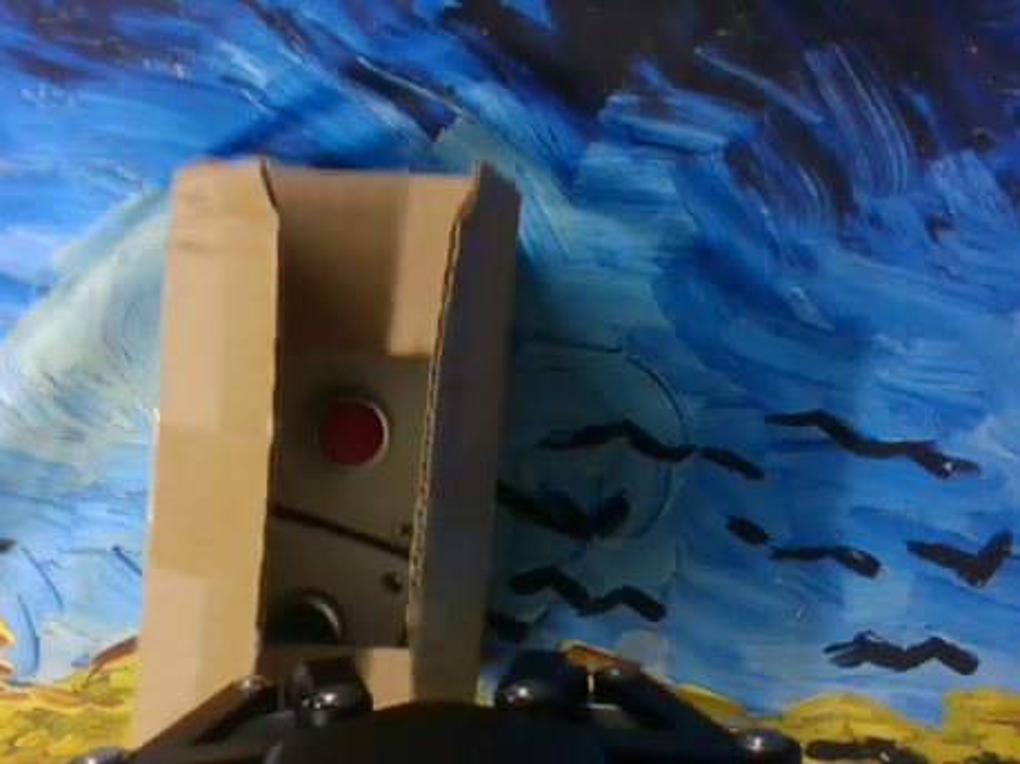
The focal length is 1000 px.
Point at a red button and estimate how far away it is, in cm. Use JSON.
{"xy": [352, 423], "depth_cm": 36.1}
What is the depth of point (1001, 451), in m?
0.449
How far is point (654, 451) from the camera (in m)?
0.449
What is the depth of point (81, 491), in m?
0.450
